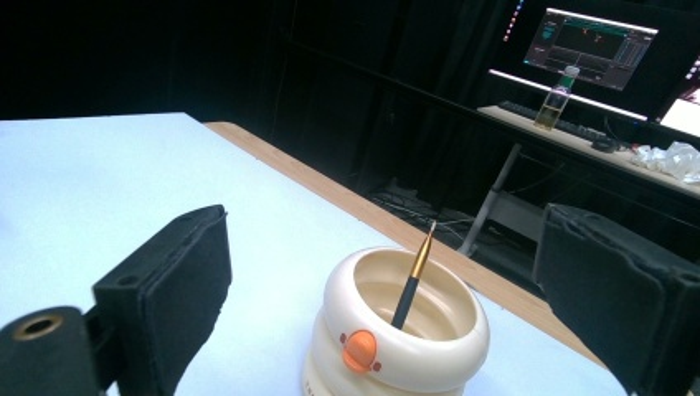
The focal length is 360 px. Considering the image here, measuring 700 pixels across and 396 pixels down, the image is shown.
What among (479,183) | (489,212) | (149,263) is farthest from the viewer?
(479,183)

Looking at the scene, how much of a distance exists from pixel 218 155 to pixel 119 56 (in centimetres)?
92.8

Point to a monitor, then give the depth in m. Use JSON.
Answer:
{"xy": [591, 40], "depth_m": 1.331}

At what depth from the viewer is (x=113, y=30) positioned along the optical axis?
1.114 m

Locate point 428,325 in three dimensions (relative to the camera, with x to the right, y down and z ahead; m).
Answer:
(0.058, 0.094, 0.264)

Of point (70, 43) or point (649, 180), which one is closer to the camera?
point (649, 180)

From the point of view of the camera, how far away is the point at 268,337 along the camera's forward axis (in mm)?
280

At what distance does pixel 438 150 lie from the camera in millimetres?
2090

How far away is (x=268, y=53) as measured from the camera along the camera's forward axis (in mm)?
1427

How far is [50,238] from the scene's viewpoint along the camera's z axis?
1.003ft

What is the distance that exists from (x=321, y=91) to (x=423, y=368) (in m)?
1.502

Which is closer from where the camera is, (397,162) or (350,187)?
(350,187)

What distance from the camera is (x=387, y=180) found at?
218.3 cm

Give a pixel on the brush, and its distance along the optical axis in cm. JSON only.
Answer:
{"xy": [413, 286], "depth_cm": 23.6}

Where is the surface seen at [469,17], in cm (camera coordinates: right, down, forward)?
(63.2, -94.9, 187.6)

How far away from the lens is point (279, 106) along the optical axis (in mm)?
1579

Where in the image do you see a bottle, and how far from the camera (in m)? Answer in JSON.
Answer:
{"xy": [557, 99], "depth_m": 1.221}

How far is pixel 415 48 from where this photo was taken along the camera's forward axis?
5.478ft

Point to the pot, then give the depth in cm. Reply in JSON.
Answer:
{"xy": [421, 358], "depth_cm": 18.0}

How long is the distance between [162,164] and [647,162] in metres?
1.298

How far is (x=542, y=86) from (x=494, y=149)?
0.495 metres
